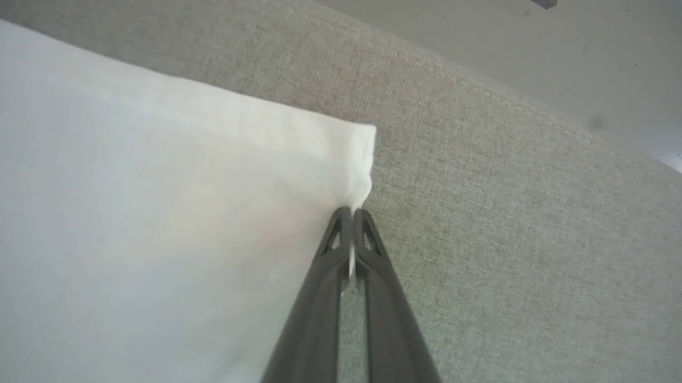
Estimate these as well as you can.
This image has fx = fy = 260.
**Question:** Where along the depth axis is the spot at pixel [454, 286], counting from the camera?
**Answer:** 10.2 centimetres

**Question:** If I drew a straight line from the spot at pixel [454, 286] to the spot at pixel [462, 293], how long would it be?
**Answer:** 0.4 centimetres

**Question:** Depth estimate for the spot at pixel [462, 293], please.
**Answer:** 10.3 centimetres

